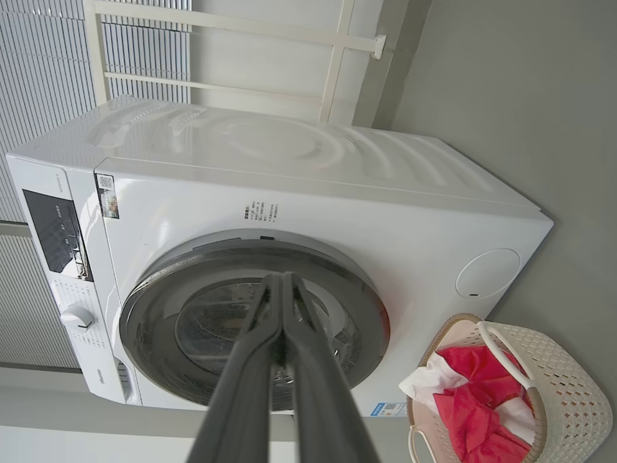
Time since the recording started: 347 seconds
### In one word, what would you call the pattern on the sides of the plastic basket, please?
Perforated

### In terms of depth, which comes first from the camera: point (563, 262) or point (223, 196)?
point (223, 196)

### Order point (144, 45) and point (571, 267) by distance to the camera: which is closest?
point (571, 267)

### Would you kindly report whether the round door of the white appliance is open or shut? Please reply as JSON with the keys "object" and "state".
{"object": "round door", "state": "shut"}

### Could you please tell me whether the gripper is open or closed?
It looks closed

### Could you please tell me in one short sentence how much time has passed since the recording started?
347 seconds have passed since the recording started.

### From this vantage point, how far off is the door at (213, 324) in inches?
23.1 inches

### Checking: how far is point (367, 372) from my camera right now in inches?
23.6 inches

